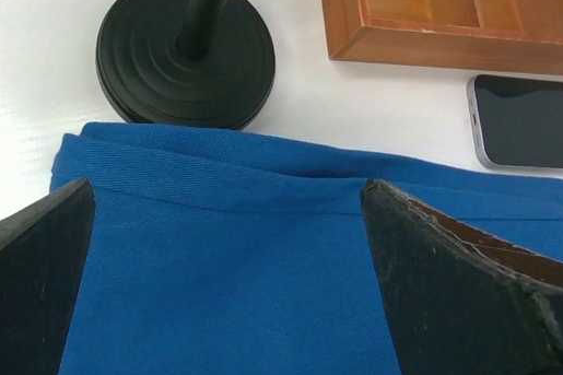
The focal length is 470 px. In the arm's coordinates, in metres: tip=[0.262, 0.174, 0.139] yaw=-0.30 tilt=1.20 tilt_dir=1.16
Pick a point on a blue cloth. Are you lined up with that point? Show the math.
Blue cloth: at (230, 308)
Where the gripper would land, going straight down: (181, 224)
Error right in the image ≈ 0.025 m
Error up in the image ≈ -0.040 m
Image right, in the arm's axes = (cos(yaw), sin(yaw)) = (cos(-0.30), sin(-0.30)) = (0.955, -0.296)
Image up, in the arm's axes = (-sin(yaw), cos(yaw)) = (0.296, 0.955)
Move = error right × image right + error up × image up = 0.025 × (0.955, -0.296) + (-0.040) × (0.296, 0.955) = (0.012, -0.046) m
Target = tip + move = (0.262, 0.174) + (0.012, -0.046) = (0.274, 0.128) m
Distance to move = √(0.012² + (-0.046)²) = 0.048 m
Lined up (within 0.02 m)? 0.048 ≥ 0.02, so no
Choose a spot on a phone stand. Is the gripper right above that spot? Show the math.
Phone stand: at (185, 46)
Where the gripper would land, going straight down: (181, 224)
Error right in the image ≈ 0.001 m
Error up in the image ≈ 0.104 m
Image right, in the arm's axes = (cos(yaw), sin(yaw)) = (cos(-0.30), sin(-0.30)) = (0.955, -0.296)
Image up, in the arm's axes = (-sin(yaw), cos(yaw)) = (0.296, 0.955)
Move = error right × image right + error up × image up = 0.001 × (0.955, -0.296) + 0.104 × (0.296, 0.955) = (0.032, 0.099) m
Target = tip + move = (0.262, 0.174) + (0.032, 0.099) = (0.294, 0.273) m
Distance to move = √(0.032² + 0.099²) = 0.104 m
Lined up (within 0.02 m)? 0.104 ≥ 0.02, so no
